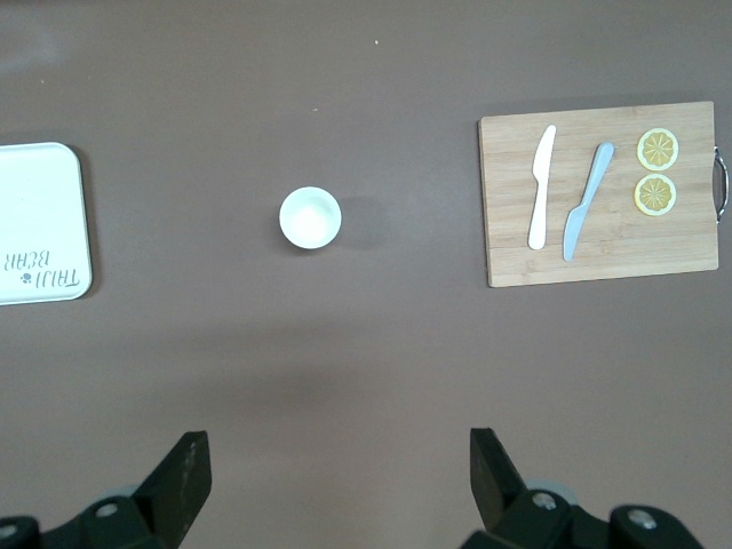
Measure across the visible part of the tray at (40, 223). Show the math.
True span ≈ 22.2 cm
Edge pixels: (45, 143), (45, 301)
Span in pixels = 301 − 143 = 158 px
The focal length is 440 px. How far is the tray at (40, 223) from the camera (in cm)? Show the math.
Distance = focal length × true span / span in pixels = 440 × 22.2 / 158 = 61.8 cm
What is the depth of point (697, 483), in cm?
65.1
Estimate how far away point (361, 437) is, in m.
0.64
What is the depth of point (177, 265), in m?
0.63
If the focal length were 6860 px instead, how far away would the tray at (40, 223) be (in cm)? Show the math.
Distance = focal length × true span / span in pixels = 6860 × 22.2 / 158 = 963.9 cm
